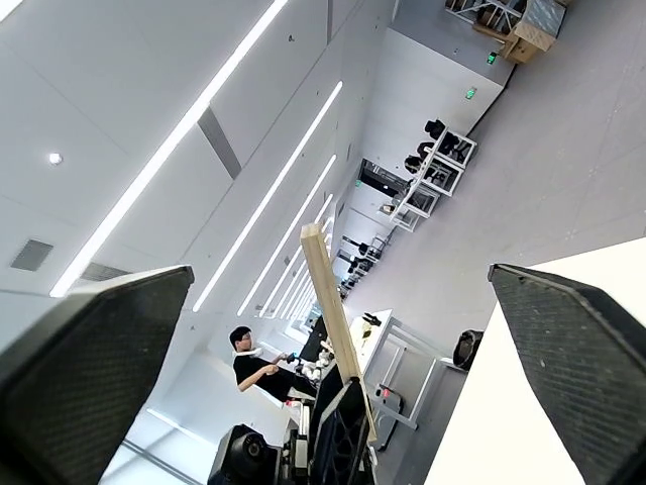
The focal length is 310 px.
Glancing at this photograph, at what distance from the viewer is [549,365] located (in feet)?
0.233

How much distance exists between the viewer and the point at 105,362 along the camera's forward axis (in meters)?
0.064

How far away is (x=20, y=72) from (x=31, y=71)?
50 mm

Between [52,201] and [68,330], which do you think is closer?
[68,330]

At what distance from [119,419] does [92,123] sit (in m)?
2.241

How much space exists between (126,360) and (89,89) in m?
2.194

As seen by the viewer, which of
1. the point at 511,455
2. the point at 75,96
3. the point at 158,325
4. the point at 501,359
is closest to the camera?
the point at 158,325

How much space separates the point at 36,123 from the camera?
1.480 m

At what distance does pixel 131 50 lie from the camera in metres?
1.713

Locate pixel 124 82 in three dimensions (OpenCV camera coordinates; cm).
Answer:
(-120.8, -100.4, 175.9)

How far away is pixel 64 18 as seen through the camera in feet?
4.554

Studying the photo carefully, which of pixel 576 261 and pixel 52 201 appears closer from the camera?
pixel 576 261

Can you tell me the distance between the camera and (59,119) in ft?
5.117

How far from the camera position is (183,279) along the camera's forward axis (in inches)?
3.59

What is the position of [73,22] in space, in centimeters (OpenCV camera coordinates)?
(-124.6, -111.5, 142.5)

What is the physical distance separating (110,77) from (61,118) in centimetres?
34.8

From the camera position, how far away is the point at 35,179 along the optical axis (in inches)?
62.50
